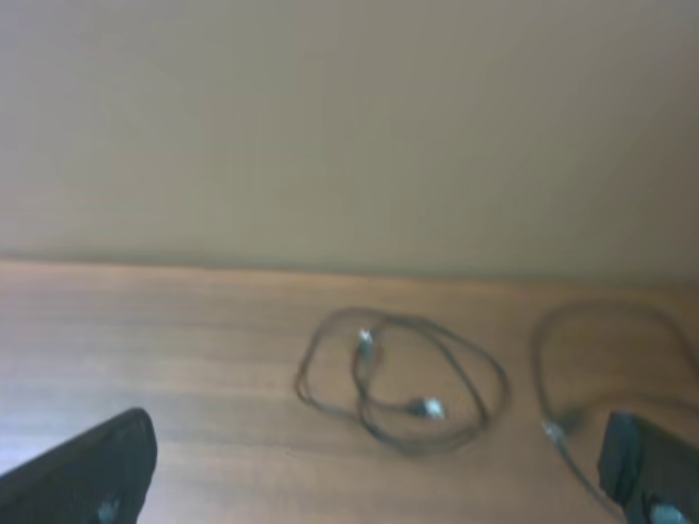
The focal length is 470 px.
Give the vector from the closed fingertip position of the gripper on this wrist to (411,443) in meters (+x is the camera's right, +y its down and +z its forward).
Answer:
(0.053, 0.139, 0.354)

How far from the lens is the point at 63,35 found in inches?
17.26

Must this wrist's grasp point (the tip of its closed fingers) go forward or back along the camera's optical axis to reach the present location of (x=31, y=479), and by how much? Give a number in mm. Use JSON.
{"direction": "back", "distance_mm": 27}

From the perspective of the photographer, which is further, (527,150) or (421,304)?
(421,304)

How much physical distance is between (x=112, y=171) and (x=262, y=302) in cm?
22.1

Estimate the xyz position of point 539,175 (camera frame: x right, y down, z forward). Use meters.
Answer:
(0.200, -0.091, 0.480)

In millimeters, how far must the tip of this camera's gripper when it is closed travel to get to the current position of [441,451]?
384

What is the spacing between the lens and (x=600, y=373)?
0.49 metres

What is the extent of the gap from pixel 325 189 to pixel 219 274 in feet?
0.63

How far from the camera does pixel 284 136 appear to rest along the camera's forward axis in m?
0.48

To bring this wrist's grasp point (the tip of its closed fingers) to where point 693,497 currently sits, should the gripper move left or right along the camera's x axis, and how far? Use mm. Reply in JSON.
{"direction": "right", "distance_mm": 44}

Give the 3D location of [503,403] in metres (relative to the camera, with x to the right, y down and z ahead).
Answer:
(0.157, 0.145, 0.471)

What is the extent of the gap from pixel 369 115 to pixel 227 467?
357mm

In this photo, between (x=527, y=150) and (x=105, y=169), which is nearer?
(x=527, y=150)

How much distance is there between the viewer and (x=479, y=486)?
416 millimetres

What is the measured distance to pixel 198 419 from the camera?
0.48 meters

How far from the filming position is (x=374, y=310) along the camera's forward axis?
1.852 feet

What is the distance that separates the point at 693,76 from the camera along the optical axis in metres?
0.39

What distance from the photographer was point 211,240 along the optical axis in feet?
1.99

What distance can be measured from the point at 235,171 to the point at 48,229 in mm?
281

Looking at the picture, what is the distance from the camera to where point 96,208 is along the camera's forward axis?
59.0cm

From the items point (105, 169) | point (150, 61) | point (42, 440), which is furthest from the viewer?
point (105, 169)

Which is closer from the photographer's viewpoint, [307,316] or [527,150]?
[527,150]

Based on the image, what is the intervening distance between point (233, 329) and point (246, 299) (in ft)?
0.15

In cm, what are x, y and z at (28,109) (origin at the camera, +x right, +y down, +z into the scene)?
(-32.3, -15.4, 49.9)

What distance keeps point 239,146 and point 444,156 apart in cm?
21.3

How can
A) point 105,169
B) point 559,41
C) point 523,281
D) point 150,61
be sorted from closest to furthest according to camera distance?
1. point 559,41
2. point 150,61
3. point 105,169
4. point 523,281
